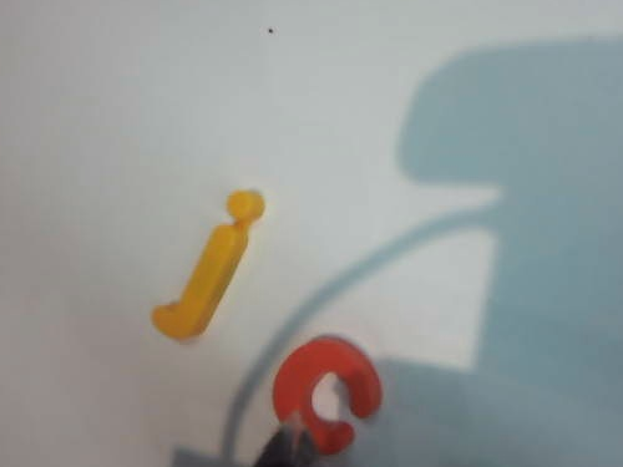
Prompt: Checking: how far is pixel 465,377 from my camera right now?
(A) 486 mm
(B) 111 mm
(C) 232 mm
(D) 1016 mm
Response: B

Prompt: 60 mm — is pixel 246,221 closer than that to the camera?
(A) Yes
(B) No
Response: B

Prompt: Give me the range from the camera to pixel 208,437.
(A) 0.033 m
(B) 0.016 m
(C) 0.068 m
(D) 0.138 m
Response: D

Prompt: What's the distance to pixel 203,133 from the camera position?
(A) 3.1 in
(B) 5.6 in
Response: B

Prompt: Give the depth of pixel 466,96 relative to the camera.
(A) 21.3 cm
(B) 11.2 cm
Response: B

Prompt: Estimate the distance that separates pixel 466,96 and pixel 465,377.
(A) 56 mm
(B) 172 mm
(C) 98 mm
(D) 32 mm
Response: A

